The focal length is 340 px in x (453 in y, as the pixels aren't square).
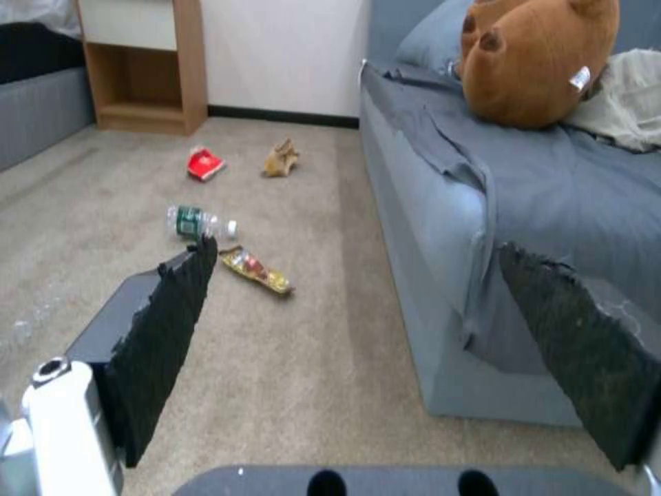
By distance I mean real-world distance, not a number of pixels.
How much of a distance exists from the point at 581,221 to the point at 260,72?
1.625 metres

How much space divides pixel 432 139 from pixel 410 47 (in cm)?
90.8

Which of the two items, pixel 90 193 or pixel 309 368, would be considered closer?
pixel 309 368

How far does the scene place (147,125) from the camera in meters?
1.489

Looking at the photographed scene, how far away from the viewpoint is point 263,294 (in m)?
0.739

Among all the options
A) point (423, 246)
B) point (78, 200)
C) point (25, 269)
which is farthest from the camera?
point (78, 200)

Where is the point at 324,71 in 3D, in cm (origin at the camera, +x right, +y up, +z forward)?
(-3.6, 68.5, 171.9)

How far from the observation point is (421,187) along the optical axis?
0.523 metres

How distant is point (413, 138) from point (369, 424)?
368 millimetres

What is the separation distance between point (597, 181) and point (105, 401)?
55.7cm

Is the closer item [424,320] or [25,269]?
[424,320]

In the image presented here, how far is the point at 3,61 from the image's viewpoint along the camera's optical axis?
1117 millimetres

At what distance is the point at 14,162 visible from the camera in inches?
43.85

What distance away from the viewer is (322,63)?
1701 millimetres

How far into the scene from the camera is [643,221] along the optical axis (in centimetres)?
37.7

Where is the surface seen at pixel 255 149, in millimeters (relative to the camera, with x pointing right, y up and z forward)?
(-328, 326, 1448)

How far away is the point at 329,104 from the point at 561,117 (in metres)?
1.279

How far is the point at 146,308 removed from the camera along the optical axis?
0.073 meters

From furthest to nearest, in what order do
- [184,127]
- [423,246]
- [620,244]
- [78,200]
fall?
[184,127]
[78,200]
[423,246]
[620,244]

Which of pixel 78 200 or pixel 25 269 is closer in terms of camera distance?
pixel 25 269

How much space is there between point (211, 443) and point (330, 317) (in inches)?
11.66

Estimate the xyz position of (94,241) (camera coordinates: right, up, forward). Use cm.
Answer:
(-59.6, 1.6, 83.8)

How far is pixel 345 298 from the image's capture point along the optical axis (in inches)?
29.73
